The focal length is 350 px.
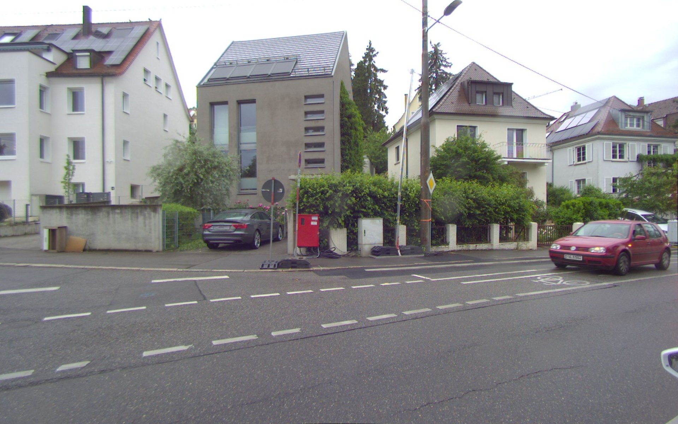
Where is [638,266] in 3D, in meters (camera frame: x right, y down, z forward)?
(8.66, 1.46, 10.14)

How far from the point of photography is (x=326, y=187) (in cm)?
1135

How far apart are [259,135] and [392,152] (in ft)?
51.8

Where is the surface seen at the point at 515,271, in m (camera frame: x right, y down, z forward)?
(4.50, 1.41, 8.97)

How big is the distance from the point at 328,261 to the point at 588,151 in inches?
1240

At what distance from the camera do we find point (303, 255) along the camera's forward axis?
33.9 ft

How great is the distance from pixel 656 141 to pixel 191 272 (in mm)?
41871

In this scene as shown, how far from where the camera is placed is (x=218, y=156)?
15.2 metres

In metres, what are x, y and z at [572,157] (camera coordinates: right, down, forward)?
(22.29, -5.29, 33.53)

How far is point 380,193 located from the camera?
39.9ft

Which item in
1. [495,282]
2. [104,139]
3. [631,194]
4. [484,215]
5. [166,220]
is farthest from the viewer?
[631,194]

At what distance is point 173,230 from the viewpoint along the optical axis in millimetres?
12510

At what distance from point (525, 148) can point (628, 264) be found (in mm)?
17580

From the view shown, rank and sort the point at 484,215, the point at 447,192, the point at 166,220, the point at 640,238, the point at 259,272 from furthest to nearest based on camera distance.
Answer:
1. the point at 484,215
2. the point at 447,192
3. the point at 166,220
4. the point at 640,238
5. the point at 259,272

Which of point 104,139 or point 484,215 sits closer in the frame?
point 484,215

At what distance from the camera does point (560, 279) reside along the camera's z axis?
8.12 m

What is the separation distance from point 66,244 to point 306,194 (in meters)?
8.21

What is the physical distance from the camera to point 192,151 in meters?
15.6

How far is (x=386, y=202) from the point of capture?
12.3 metres

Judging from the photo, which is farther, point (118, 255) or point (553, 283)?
point (118, 255)

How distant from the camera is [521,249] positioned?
14.6 meters

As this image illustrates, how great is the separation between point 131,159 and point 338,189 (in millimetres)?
18802

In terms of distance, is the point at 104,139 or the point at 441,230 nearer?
the point at 441,230
